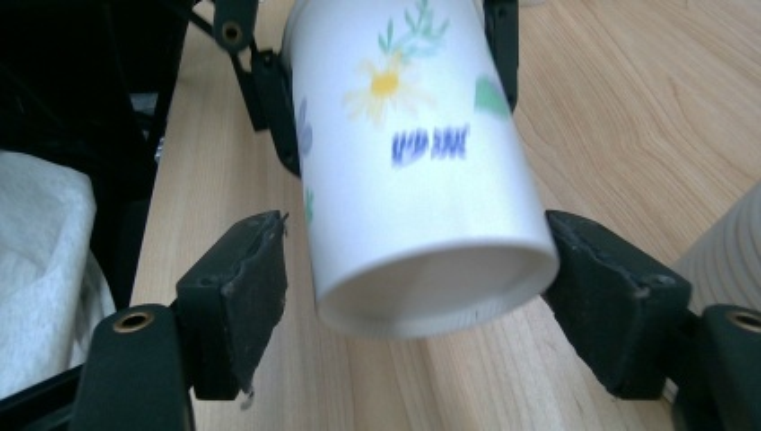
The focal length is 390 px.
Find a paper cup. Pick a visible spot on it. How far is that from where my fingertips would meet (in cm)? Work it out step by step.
Where the fingertips would meet: at (410, 245), depth ≈ 11.2 cm
Paper cup: at (431, 246), depth ≈ 7.3 cm
Forward = object depth - fingertip depth = 7.3 - 11.2 = -3.9 cm
Right of the fingertips ≈ 0.1 cm
Down from the fingertips ≈ -0.3 cm
Total distance = √(forward² + right² + down²) = √((-3.9)² + 0.1² + (-0.3)²) = 3.9 cm
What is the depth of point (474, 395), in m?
0.164
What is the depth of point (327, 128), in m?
0.089
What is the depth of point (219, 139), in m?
0.281
